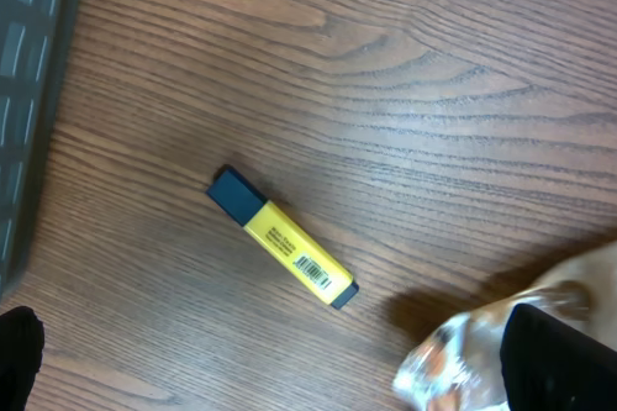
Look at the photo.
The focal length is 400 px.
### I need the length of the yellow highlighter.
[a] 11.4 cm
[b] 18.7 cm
a

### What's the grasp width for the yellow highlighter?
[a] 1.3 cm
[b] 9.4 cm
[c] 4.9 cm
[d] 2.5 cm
d

